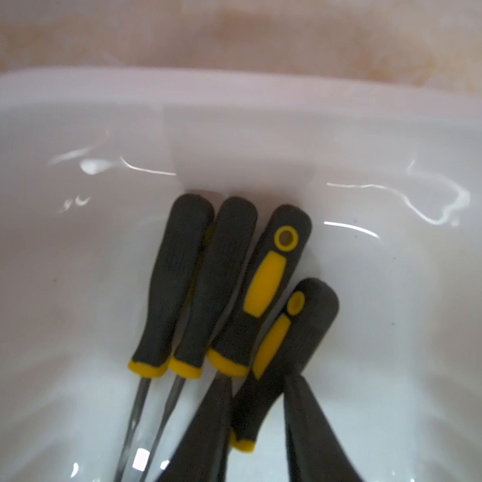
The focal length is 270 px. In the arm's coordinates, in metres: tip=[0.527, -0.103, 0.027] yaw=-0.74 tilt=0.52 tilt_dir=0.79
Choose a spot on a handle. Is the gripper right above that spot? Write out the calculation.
Handle: at (192, 213)
Where the gripper would land: (256, 391)
Offset right in the picture ≈ -0.021 m
Offset up in the picture ≈ 0.059 m
Picture right, in the arm's axes = (cos(yaw), sin(yaw)) = (cos(-0.74), sin(-0.74)) = (0.738, -0.674)
Picture up, in the arm's axes = (-sin(yaw), cos(yaw)) = (0.674, 0.738)
Move = offset right × picture right + offset up × picture up = -0.021 × (0.738, -0.674) + 0.059 × (0.674, 0.738) = (0.024, 0.058) m
Goal = tip + move = (0.527, -0.103) + (0.024, 0.058) = (0.551, -0.045) m
Distance to move = √(0.024² + 0.058²) = 0.063 m
Lined up (within 0.02 m)? 0.063 ≥ 0.02, so no
